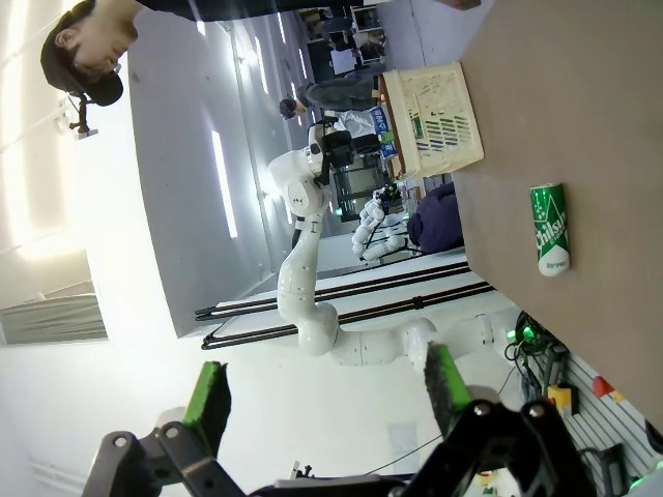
- How far away from the viewer does the green can @ column 550, row 229 sit? Roughly is fine. Reply in plain English.
- Depth: 48 centimetres.
- which one is more distant pixel column 347, row 92 or pixel column 264, row 228
Reply in plain English.
- Pixel column 264, row 228.
- camera to pixel column 91, row 229 distance pls
Roughly is fine. Reply in plain English.
- It's about 236 centimetres away.
- Is the gap between the camera and pixel column 74, row 340 smaller than 600 centimetres? Answer yes or no.
- yes
- From the camera's viewpoint, is pixel column 272, row 454 closer in than pixel column 48, row 315? Answer yes or no.
- yes
- How far into the scene is pixel column 196, row 305, counting from the camera? Roughly is fine. Reply in plain English.
- It's 273 centimetres away.
- What distance separates pixel column 48, row 315 from the green can @ column 550, row 229? Roughly is fine. Reply in plain English.
- roughly 417 centimetres
